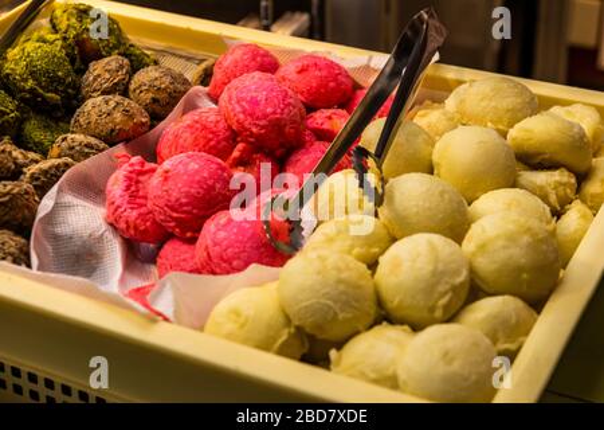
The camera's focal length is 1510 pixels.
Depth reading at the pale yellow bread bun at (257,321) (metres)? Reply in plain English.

The pale yellow bread bun at (257,321) appears at a camera distance of 1.041 m.

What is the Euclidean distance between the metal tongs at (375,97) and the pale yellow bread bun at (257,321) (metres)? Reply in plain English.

The distance from the metal tongs at (375,97) to the pale yellow bread bun at (257,321) is 0.215 m.

